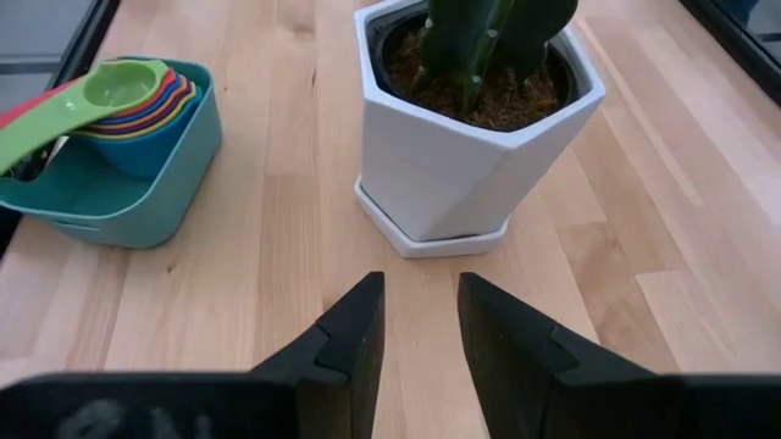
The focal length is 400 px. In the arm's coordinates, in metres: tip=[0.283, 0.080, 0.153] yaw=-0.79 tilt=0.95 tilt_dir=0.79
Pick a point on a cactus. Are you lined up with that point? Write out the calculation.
Cactus: at (476, 28)
Where the gripper would land, going straight down: (406, 394)
Gap right in the image ≈ 0.028 m
Gap up in the image ≈ 0.130 m
Image right, in the arm's axes = (cos(yaw), sin(yaw)) = (cos(-0.79), sin(-0.79)) = (0.704, -0.710)
Image up, in the arm's axes = (-sin(yaw), cos(yaw)) = (0.710, 0.704)
Move = gap right · image right + gap up · image up = 0.028 · (0.704, -0.710) + 0.130 · (0.710, 0.704) = (0.112, 0.072) m
Goal = tip + move = (0.283, 0.080) + (0.112, 0.072) = (0.395, 0.152) m
Distance to move = √(0.112² + 0.072²) = 0.133 m
Lined up (within 0.02 m)? 0.133 ≥ 0.02, so no
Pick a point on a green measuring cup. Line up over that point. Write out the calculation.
Green measuring cup: at (123, 83)
Where the gripper would land, going straight down: (406, 394)
Gap right in the image ≈ -0.213 m
Gap up in the image ≈ 0.201 m
Image right, in the arm's axes = (cos(yaw), sin(yaw)) = (cos(-0.79), sin(-0.79)) = (0.704, -0.710)
Image up, in the arm's axes = (-sin(yaw), cos(yaw)) = (0.710, 0.704)
Move = gap right · image right + gap up · image up = -0.213 · (0.704, -0.710) + 0.201 · (0.710, 0.704) = (-0.007, 0.293) m
Goal = tip + move = (0.283, 0.080) + (-0.007, 0.293) = (0.276, 0.373) m
Distance to move = √((-0.007)² + 0.293²) = 0.293 m
Lined up to begin with (within 0.02 m)? 0.293 ≥ 0.02, so no
